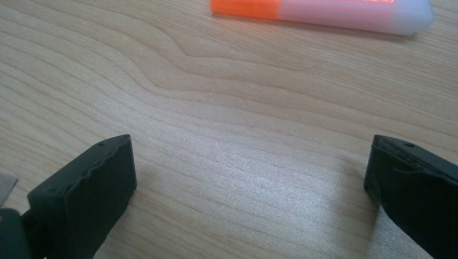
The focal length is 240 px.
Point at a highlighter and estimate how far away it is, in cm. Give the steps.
Location: (403, 17)
Endpoints: (255, 17), (433, 17)
Size in pixels = 433 - 255 = 178 px
Physical size ~ 9.4 cm
Distance = focal length * physical size / size in pixels = 240 * 9.4 / 178 = 12.7 cm
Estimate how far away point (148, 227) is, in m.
0.089
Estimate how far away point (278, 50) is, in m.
0.130
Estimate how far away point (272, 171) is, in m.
0.099
